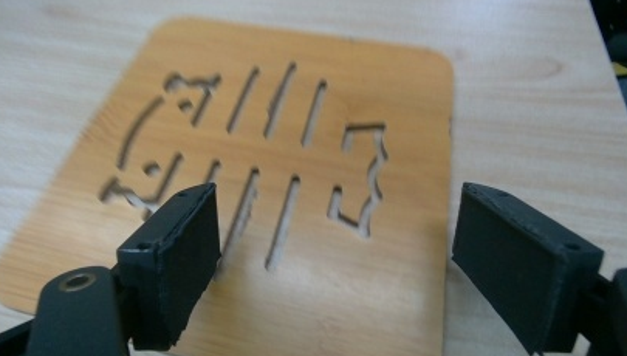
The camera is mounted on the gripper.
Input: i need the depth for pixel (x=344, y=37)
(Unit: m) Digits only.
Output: 0.159
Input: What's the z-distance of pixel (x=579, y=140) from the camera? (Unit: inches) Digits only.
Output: 5.1
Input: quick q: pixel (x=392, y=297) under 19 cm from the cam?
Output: yep
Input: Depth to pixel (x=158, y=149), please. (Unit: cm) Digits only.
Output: 13.0
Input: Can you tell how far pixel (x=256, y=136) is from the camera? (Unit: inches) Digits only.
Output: 5.2
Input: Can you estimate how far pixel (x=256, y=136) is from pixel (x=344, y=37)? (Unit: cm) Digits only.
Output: 6.7
